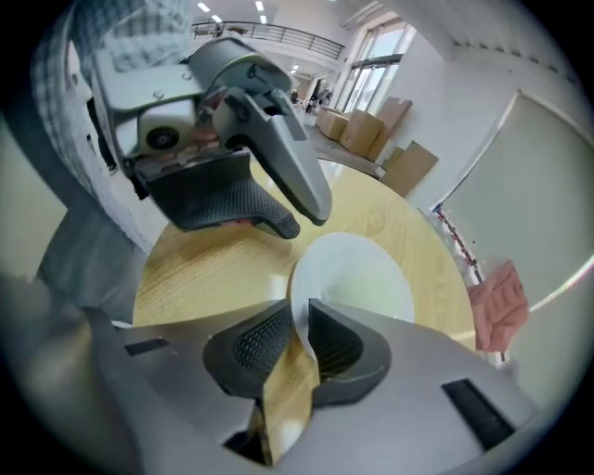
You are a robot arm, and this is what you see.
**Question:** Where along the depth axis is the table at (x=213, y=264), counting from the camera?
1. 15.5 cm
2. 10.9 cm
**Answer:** 2

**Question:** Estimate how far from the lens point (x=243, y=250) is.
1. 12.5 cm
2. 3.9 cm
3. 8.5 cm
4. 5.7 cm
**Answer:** 1

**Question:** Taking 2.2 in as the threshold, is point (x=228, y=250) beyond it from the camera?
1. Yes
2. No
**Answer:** 1

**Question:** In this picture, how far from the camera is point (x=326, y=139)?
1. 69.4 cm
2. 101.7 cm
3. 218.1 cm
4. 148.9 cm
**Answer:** 3

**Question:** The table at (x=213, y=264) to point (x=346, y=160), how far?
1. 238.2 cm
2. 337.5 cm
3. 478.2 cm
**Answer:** 1

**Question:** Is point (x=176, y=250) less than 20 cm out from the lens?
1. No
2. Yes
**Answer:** 2

